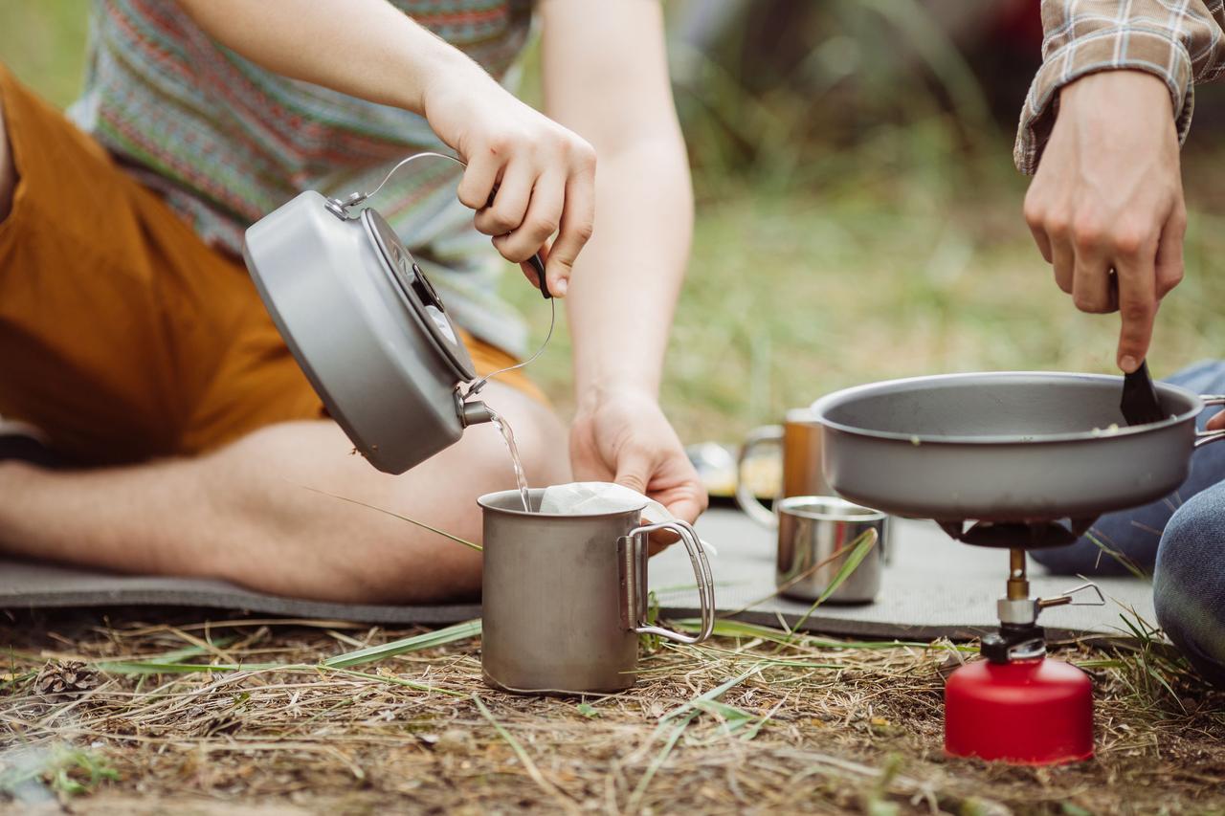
> What is the distance between the camera and the metal mug near (571, 597)?
[A] 211.4cm
[B] 109.1cm
[C] 56.3cm
[D] 409.6cm
[B] 109.1cm
> Along whichever side is longest, how long is the pot rim?
[A] 152.7cm
[B] 20.3cm
[C] 77.9cm
[D] 39.8cm
[B] 20.3cm
> Set the gripper width for the metal mug near (571, 597): how wide is it?
[A] 7.8cm
[B] 17.7cm
[C] 11.7cm
[C] 11.7cm
> Please, the length of the kettle lid?
[A] 2.7cm
[B] 11.2cm
[C] 1.3cm
[D] 5.5cm
[B] 11.2cm
> If you measured the red fuel canister with a tape, what would you get along its longest side?
[A] 54.0cm
[B] 7.7cm
[C] 14.7cm
[D] 28.2cm
[B] 7.7cm
> To pick up the camping kettle near (367, 325), how wide is it across?
[A] 15.6cm
[B] 26.0cm
[A] 15.6cm
> whats closer to the camera the pot rim or the kettle lid
[A] the kettle lid
[B] the pot rim
[B] the pot rim
